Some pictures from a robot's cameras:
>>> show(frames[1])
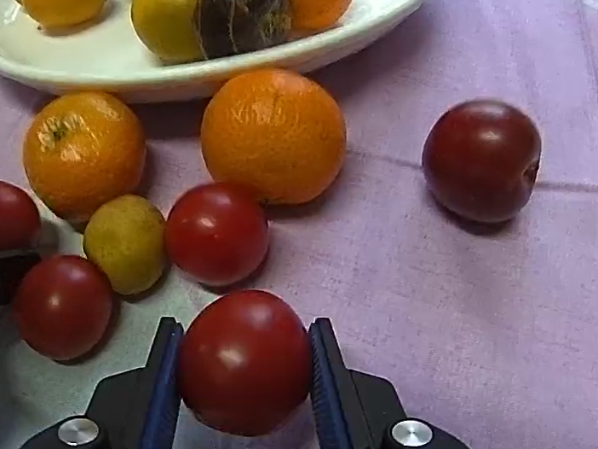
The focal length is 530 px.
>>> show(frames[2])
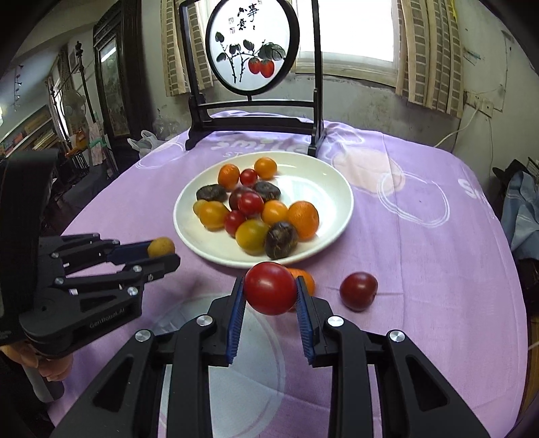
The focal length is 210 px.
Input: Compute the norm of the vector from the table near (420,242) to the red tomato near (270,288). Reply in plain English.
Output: The distance is about 9.8 inches.
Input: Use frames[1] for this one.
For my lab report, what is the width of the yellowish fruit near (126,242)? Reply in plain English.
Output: Around 0.9 inches, I'd say.
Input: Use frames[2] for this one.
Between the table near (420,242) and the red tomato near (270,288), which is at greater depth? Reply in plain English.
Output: The more distant is the table.
